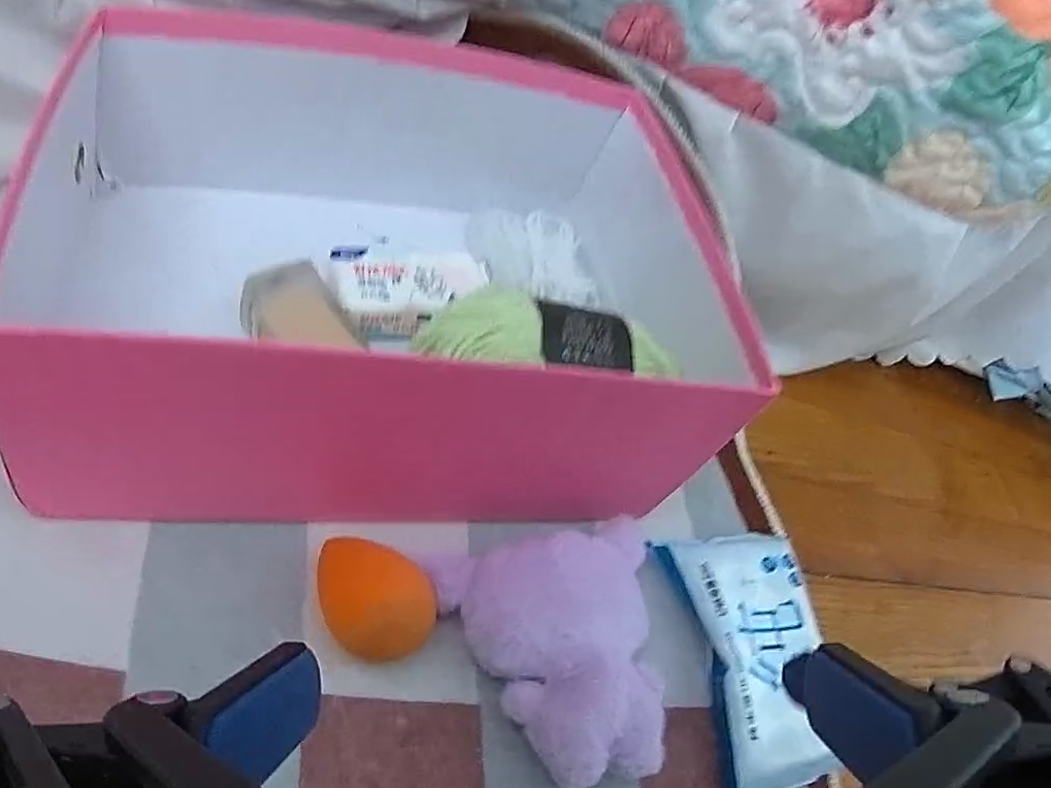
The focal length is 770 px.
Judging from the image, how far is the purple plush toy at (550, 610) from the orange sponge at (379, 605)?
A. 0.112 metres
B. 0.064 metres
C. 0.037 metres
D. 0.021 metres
B. 0.064 metres

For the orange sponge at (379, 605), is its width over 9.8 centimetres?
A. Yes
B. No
B. No

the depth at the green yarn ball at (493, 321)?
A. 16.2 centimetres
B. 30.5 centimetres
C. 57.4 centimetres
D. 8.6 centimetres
B. 30.5 centimetres

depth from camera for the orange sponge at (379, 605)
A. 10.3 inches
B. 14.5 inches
A. 10.3 inches

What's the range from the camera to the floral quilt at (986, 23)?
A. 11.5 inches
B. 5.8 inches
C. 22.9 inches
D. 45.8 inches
A. 11.5 inches

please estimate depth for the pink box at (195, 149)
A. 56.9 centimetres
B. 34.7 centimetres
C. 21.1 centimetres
B. 34.7 centimetres

